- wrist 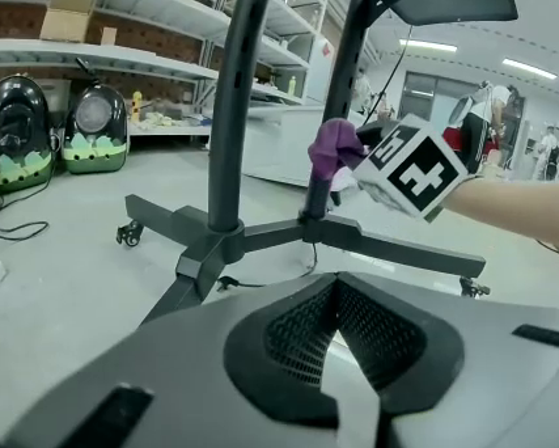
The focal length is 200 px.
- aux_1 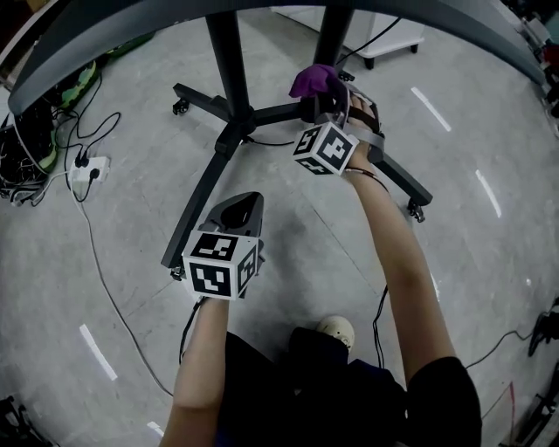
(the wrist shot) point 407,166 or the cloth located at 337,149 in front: Point 407,166.
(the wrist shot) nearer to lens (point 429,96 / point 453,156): Point 453,156.
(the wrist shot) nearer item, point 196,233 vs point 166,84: Point 196,233.
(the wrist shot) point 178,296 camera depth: 0.241 metres.
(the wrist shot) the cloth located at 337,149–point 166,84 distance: 2.044 metres.
